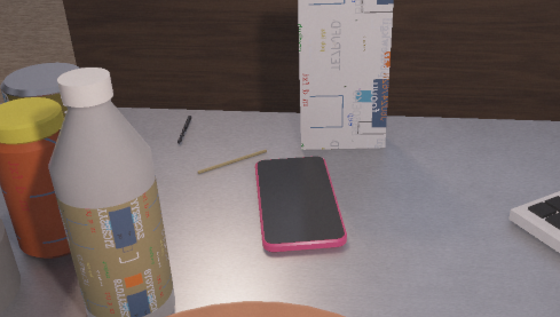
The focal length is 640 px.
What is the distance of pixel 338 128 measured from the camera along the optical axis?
2.164ft

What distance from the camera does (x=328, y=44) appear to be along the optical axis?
0.617 m

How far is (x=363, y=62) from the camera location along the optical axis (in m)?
0.625

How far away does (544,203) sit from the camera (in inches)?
21.18

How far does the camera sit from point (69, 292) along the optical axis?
485 mm

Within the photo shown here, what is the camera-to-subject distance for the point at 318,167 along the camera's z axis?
2.043 feet

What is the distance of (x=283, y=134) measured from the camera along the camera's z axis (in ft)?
2.319

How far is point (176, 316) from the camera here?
42.3 cm

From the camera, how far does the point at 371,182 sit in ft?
2.003
